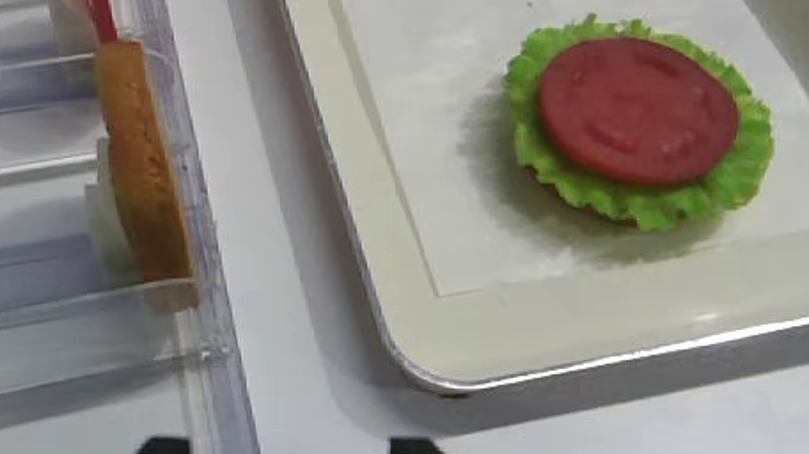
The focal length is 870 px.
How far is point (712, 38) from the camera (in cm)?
42.9
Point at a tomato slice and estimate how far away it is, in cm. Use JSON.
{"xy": [634, 112], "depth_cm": 37.0}
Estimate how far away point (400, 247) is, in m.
0.37
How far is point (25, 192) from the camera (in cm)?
38.5
